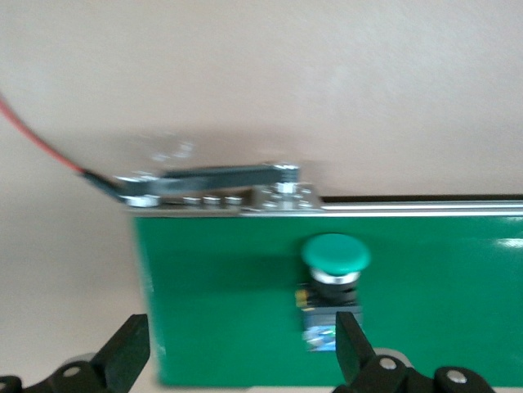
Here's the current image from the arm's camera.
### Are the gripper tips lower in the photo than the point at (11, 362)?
Nope.

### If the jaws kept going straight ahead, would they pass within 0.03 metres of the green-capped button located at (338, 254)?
Nope.

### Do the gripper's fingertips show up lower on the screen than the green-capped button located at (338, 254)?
Yep.

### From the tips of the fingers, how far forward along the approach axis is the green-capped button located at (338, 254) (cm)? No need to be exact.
Close to 5 centimetres.

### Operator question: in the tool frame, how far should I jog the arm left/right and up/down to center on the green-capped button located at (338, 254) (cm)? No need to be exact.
Move 6 centimetres right and 2 centimetres up.

